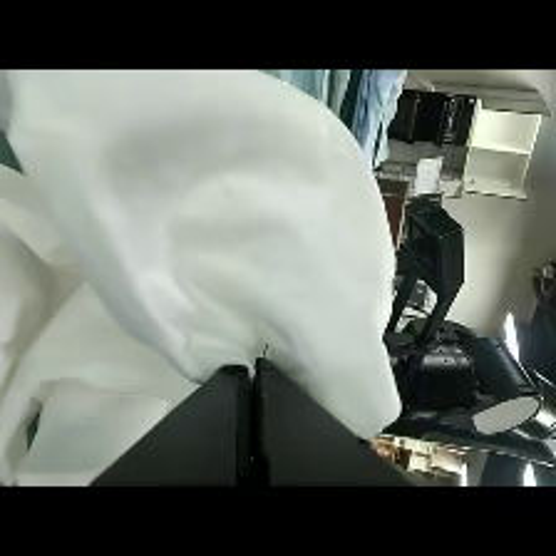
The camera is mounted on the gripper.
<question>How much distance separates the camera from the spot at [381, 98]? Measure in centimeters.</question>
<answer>88.5 cm</answer>
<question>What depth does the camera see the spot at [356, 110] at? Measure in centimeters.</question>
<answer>88.9 cm</answer>
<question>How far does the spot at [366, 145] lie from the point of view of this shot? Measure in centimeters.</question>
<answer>90.2 cm</answer>
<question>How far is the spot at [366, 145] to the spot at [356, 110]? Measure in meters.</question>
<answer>0.053 m</answer>
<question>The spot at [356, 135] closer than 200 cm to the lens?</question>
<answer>yes</answer>
